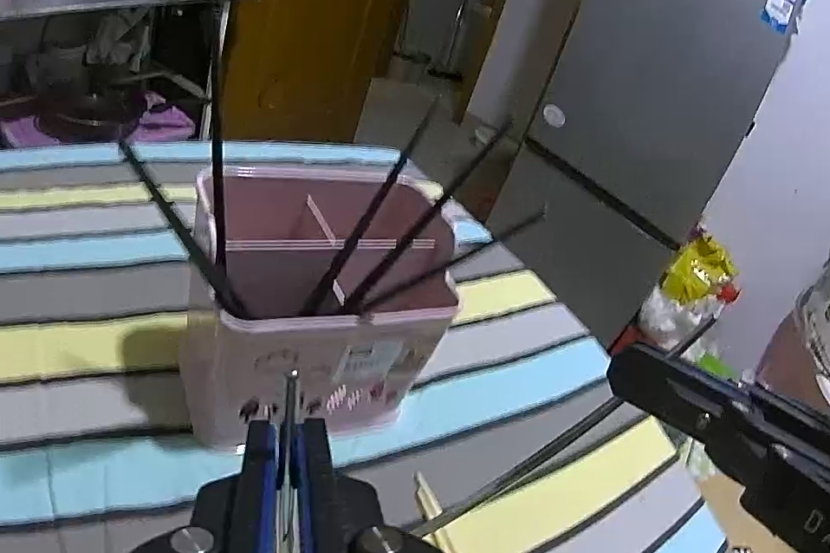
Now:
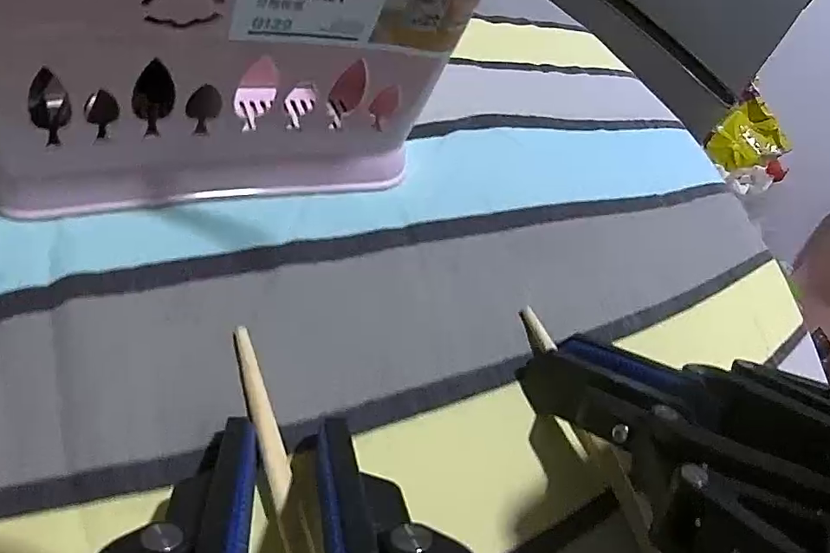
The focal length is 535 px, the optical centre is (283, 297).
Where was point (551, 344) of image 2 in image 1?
[474, 498]
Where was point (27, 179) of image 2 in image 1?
[230, 437]
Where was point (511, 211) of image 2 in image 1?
[457, 430]
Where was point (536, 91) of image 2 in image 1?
[481, 341]
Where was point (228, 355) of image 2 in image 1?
hidden
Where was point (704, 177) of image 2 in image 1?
[598, 373]
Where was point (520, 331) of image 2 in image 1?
[458, 493]
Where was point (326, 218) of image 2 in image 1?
[364, 447]
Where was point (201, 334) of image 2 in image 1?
hidden
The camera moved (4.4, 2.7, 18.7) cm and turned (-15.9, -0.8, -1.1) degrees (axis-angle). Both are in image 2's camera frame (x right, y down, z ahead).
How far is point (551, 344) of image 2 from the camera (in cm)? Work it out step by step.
Match in image 1: (474, 498)
Lens distortion: too large to triangulate
Depth by eye ≈ 15.4 cm
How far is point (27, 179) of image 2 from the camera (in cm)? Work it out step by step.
Match in image 1: (230, 437)
Lens distortion: too large to triangulate
Depth by eye ≈ 13.7 cm
